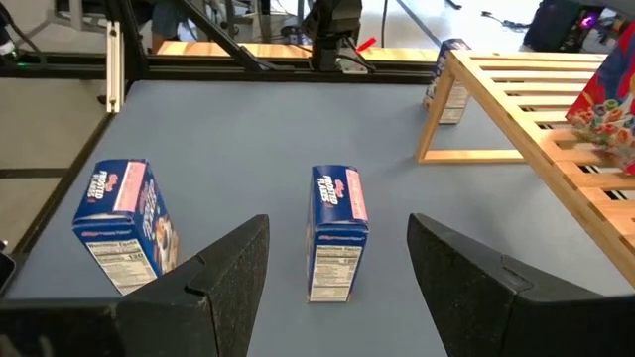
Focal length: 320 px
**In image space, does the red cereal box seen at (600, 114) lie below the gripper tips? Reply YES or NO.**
NO

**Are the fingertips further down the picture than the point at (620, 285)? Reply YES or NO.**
NO

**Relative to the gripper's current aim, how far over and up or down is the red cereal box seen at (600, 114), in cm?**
Right by 20 centimetres, up by 2 centimetres

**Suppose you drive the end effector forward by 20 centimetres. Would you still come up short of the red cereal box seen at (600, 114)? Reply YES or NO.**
NO

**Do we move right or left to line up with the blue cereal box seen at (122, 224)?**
Left

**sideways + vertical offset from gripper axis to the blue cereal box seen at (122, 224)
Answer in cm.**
Left by 15 centimetres, down by 6 centimetres

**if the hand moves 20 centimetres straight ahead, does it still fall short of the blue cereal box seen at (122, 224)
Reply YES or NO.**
NO

